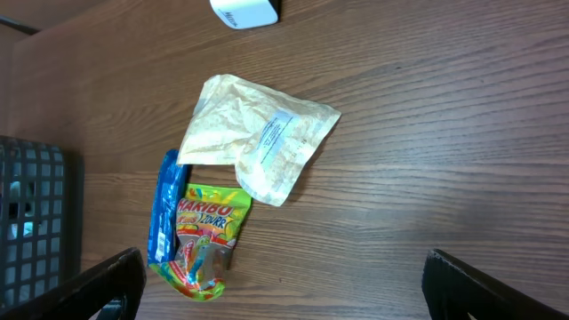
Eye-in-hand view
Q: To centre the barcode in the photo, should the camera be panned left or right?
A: left
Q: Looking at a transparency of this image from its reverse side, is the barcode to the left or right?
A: right
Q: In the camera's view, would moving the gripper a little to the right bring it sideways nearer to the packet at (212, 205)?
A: no
